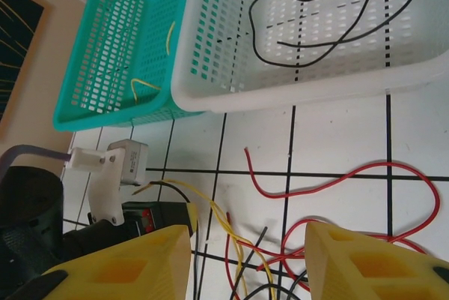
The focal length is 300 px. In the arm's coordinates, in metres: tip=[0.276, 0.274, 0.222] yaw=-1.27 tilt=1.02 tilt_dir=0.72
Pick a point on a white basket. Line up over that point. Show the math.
White basket: at (431, 40)
Spot straight below the gripper: (382, 253)
Error right in the picture ≈ 0.080 m
Error up in the picture ≈ 0.175 m
Picture right, in the arm's axes = (cos(yaw), sin(yaw)) = (cos(-1.27), sin(-1.27)) = (0.296, -0.955)
Picture up, in the arm's axes = (-sin(yaw), cos(yaw)) = (0.955, 0.296)
Move = error right × picture right + error up × picture up = 0.080 × (0.296, -0.955) + 0.175 × (0.955, 0.296) = (0.191, -0.025) m
Target = tip + move = (0.276, 0.274) + (0.191, -0.025) = (0.467, 0.249) m
Length of the move = √(0.191² + (-0.025)²) = 0.193 m
Already lined up (within 0.02 m)? 0.193 ≥ 0.02, so no
